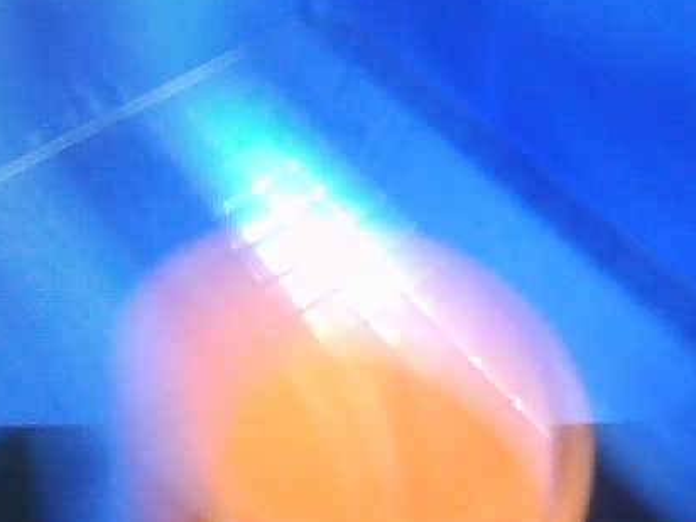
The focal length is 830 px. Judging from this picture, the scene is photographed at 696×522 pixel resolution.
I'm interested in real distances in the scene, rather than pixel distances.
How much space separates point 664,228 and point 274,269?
14.7 centimetres

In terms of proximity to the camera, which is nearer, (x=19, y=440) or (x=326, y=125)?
(x=19, y=440)

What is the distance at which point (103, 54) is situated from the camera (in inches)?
15.63

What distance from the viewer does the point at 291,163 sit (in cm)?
39.9

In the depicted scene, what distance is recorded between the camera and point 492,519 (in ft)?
0.385

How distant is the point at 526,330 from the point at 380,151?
0.403 feet

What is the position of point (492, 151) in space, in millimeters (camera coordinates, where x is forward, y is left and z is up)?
(382, -65, 50)

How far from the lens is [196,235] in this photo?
376 mm

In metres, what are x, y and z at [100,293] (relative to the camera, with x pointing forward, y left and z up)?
(0.359, 0.108, -0.014)

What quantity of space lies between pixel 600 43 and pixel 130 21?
218mm

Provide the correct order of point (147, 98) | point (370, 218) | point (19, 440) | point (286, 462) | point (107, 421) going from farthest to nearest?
point (147, 98) → point (370, 218) → point (107, 421) → point (286, 462) → point (19, 440)

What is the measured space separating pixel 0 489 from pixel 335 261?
24.4 centimetres

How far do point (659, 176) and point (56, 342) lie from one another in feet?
0.800

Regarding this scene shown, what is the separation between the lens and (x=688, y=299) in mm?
326

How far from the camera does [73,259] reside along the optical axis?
371 millimetres

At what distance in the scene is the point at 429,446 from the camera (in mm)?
137

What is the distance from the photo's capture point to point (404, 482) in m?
0.125

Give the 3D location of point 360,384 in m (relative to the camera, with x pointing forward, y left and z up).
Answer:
(0.142, -0.002, -0.021)

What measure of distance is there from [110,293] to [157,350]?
48mm

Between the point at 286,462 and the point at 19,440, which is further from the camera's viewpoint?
the point at 286,462

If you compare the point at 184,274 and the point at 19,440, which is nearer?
the point at 19,440

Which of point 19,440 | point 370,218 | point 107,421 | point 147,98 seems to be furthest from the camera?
point 147,98

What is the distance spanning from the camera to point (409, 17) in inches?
15.08
